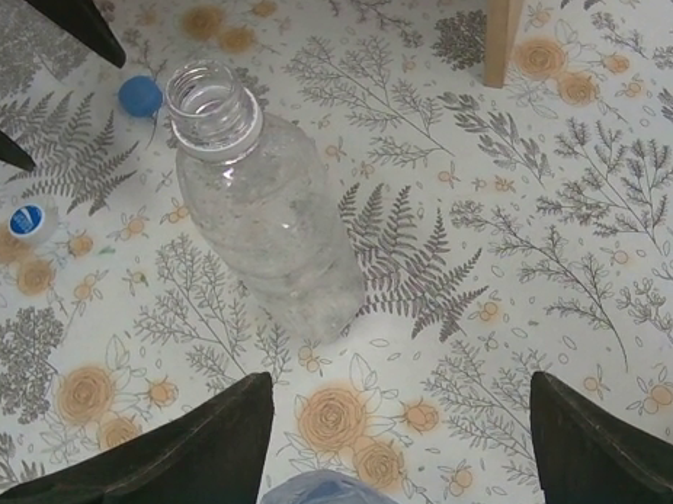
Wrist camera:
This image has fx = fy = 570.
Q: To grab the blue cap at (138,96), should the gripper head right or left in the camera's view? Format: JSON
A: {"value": "left"}
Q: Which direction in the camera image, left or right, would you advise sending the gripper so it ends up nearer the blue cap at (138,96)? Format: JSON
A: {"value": "left"}
